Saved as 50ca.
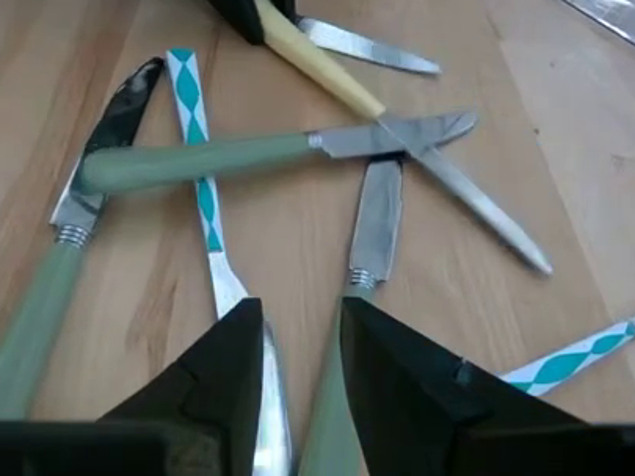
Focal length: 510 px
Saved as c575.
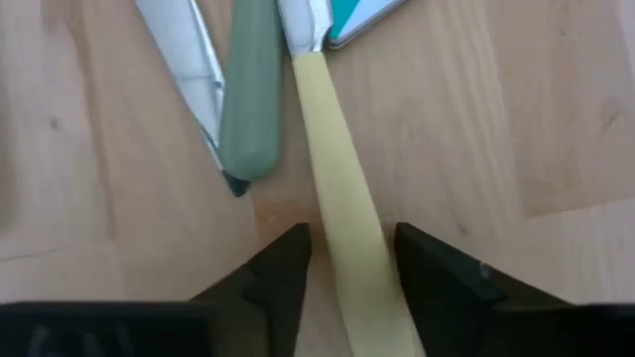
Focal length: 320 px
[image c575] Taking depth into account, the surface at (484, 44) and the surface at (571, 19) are 2.7 cm apart.
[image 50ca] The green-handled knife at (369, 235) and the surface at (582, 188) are 13.8 cm apart.
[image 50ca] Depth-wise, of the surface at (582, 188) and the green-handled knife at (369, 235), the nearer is the green-handled knife at (369, 235).
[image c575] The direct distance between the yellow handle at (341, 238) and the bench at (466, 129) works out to 4.5 cm.
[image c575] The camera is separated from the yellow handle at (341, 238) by 8.0 cm.
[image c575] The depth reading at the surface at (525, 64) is 9.1 cm.
